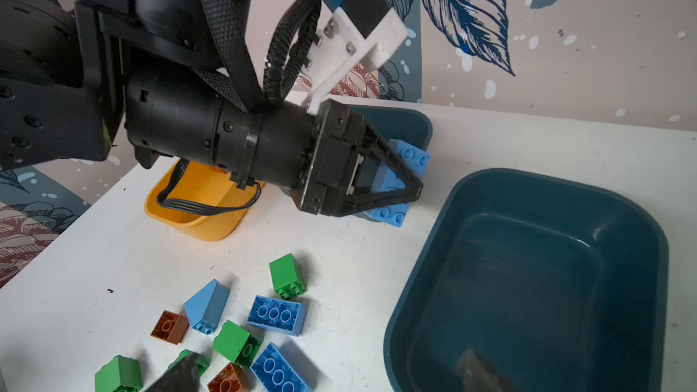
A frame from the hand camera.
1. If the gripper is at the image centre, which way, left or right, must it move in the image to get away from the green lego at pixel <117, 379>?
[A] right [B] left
A
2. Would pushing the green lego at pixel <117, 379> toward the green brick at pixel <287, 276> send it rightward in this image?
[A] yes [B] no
A
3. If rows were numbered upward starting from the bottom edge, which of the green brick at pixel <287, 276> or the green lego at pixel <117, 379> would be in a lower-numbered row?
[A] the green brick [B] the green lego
B
